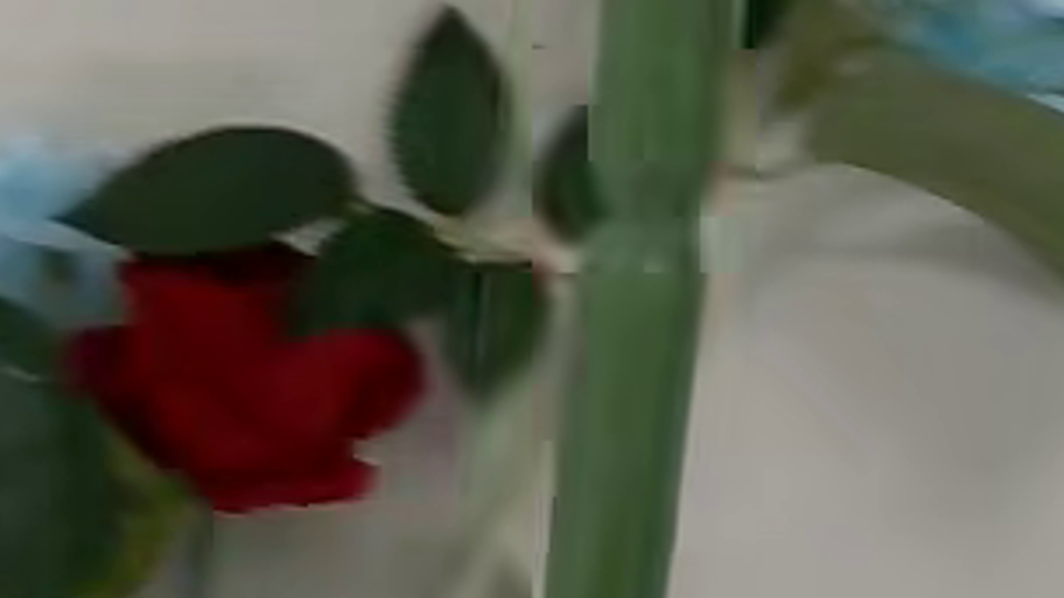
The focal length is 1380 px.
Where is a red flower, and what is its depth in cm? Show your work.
Pixel: (215, 375)
Edge pixels: (122, 269), (374, 475)
Apparent span = √((374 − 122)² + (475 − 269)²) = 325 px
Real span ≈ 8.0 cm
Distance = focal length × real span / apparent span = 1380 × 8.0 / 325 = 34.0 cm
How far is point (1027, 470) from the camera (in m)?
0.312
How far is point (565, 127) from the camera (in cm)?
35.7
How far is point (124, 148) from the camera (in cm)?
41.5
